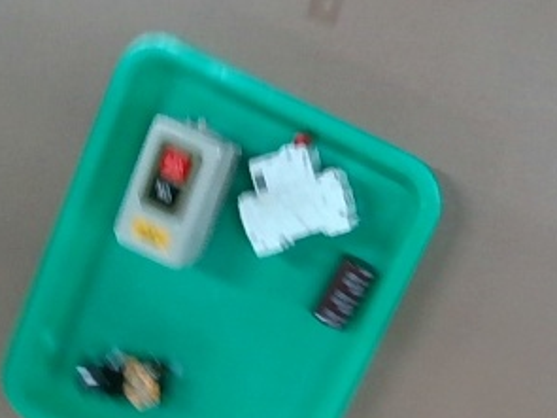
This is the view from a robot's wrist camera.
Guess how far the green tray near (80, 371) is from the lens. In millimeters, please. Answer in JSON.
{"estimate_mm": 591}
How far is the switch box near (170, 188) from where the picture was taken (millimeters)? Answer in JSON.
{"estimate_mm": 534}
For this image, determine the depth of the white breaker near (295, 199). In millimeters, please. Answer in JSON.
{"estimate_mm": 533}
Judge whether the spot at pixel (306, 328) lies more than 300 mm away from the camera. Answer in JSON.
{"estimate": true}
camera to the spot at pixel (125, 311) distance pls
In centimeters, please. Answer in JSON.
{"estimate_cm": 60.5}
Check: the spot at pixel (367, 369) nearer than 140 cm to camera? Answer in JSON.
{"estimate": true}
